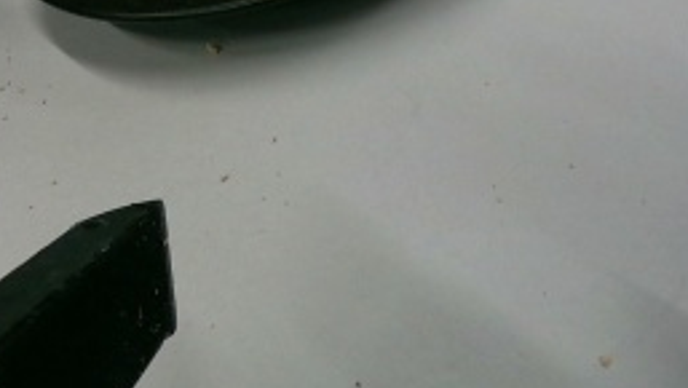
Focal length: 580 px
Looking at this photo, what's the depth of the point at (566, 81)? Use m.
0.148 m

What's the length of the vector from the point at (499, 180) to the point at (630, 89)? Use m.
0.043 m

How far does the point at (418, 137) lie from the point of view of this shot? Use m.
0.151 m

Tell me the distance from the viewpoint to the point at (459, 135). Use m.
0.148 m

Depth reading at the point at (649, 151)? Use m.
0.131 m

Could you tell me how far apart the point at (459, 135) and the point at (649, 151) really are? Use m.
0.046 m

